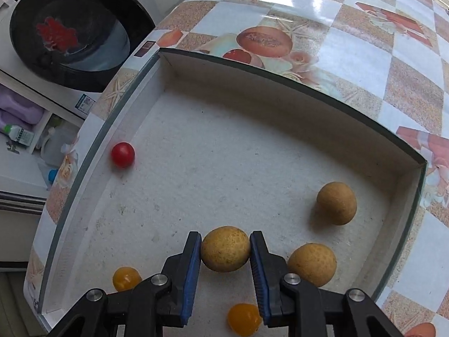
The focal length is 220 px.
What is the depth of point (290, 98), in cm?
12.7
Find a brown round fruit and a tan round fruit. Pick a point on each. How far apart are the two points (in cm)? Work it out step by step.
Brown round fruit: pixel (336, 199), depth ≈ 10.9 cm
Tan round fruit: pixel (226, 248), depth ≈ 10.7 cm
Difference in the image plane ≈ 6.5 cm
Depth difference = 10.9 - 10.7 = 0.2 cm
Total distance = √(difference in the image plane² + depth difference²) = √(6.5² + 0.2²) = 6.5 cm
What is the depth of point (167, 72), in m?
0.165
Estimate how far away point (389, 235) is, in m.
0.101
